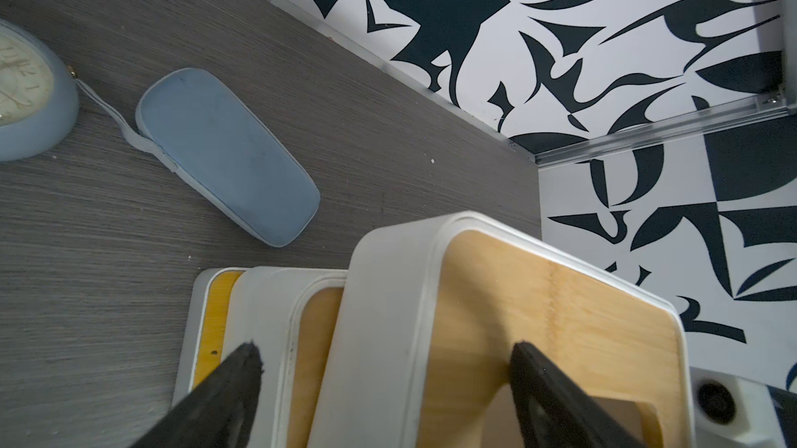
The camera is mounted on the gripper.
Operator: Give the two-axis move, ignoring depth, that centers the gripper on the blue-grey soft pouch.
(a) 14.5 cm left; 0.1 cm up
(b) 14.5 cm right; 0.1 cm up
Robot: a
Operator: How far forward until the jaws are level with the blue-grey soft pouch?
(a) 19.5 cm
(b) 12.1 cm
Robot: a
